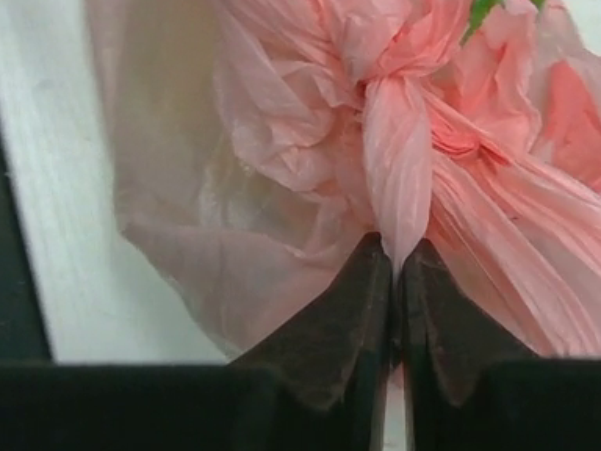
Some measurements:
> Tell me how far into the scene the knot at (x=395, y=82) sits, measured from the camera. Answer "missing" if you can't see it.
About 5.3in
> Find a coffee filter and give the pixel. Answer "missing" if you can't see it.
missing
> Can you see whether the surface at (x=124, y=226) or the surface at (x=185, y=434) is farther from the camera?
The surface at (x=124, y=226)
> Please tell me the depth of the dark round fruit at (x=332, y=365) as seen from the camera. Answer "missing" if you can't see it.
missing
